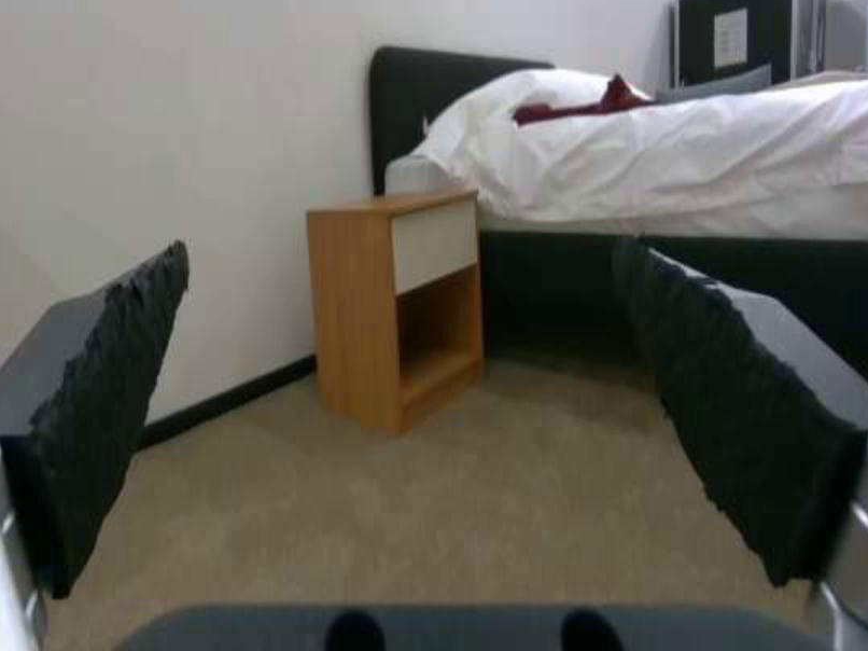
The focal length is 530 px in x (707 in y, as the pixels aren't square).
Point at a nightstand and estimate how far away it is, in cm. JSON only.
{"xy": [394, 259], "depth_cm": 129.7}
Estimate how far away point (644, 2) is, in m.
3.632
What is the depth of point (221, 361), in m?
1.583
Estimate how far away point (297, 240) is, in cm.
176.1
